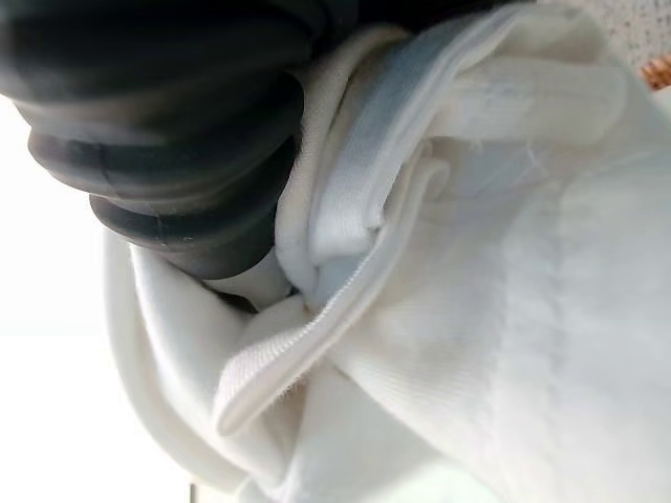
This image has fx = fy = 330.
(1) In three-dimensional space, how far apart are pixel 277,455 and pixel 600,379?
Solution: ~68 millimeters
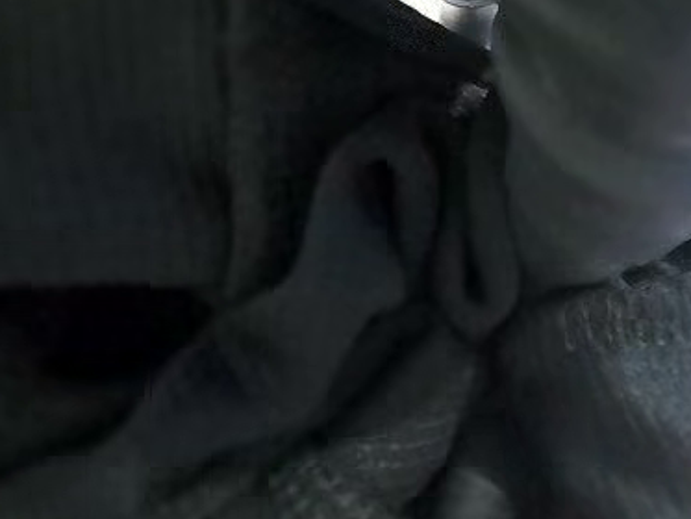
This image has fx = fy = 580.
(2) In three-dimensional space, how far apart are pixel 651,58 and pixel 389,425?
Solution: ~45 millimeters
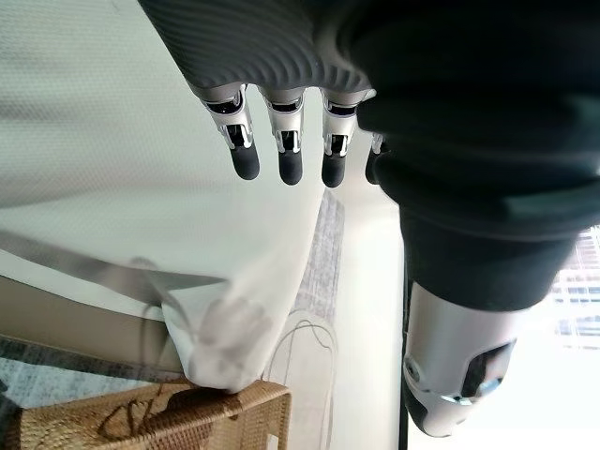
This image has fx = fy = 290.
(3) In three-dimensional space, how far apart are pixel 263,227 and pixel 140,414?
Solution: ~332 millimeters
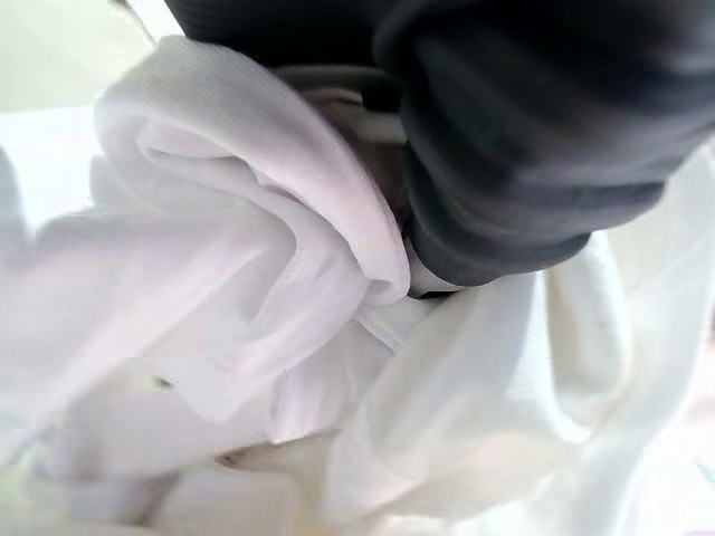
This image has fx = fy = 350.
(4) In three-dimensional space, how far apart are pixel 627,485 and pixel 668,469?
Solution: ~19 millimeters
